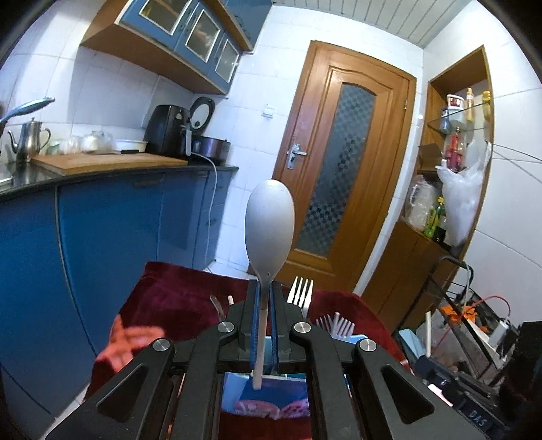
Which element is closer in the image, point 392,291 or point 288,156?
point 392,291

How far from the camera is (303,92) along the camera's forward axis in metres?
1.206

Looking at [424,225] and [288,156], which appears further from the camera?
[288,156]

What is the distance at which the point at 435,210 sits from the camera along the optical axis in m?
0.887

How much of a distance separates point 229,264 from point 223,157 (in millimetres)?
860

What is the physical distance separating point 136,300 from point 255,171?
126.8 centimetres

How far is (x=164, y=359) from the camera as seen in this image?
5.6 cm

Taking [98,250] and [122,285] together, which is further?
[122,285]

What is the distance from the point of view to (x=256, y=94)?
128.3 cm

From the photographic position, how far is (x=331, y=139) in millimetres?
1274

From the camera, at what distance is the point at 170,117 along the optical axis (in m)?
0.870

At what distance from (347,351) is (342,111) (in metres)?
1.513

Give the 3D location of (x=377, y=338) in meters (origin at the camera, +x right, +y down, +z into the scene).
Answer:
(0.257, 0.249, 0.389)

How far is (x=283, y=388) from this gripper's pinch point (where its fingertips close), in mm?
129

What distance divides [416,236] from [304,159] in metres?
0.866

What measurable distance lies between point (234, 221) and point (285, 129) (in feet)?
2.562

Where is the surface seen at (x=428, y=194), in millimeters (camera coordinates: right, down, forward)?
(969, -223, 961)

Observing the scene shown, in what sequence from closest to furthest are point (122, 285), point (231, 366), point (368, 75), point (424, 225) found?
point (231, 366) < point (122, 285) < point (424, 225) < point (368, 75)

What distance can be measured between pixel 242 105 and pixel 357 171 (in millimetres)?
954

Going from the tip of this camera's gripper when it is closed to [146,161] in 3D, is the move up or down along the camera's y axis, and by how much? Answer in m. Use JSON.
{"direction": "up", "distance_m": 0.275}

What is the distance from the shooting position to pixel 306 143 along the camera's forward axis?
51.49 inches

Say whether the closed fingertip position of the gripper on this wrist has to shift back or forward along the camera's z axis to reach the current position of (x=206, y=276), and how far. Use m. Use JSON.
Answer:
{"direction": "forward", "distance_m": 0.348}

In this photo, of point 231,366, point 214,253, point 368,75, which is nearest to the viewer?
point 231,366

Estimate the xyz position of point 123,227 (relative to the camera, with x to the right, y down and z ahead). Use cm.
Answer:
(-48.2, -1.5, 58.8)

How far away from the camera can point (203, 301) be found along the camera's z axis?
0.395 m

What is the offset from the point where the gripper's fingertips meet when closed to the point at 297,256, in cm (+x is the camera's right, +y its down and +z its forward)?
(22.8, 14.9, 141.1)

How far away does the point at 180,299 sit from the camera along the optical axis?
37.7 centimetres
